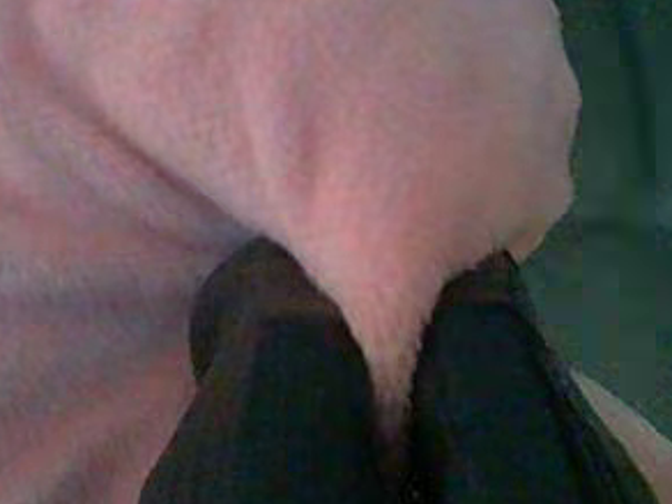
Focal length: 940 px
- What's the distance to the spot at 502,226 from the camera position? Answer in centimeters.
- Roughly 8.3 cm from the viewpoint.
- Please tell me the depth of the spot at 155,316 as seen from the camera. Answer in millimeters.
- 98 mm.
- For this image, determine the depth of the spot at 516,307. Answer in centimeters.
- Depth: 7.3 cm.
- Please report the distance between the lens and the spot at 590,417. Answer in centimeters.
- Approximately 6.9 cm.
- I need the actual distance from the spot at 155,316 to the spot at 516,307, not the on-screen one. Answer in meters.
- Close to 0.042 m.
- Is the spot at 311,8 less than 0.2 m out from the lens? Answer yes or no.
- yes
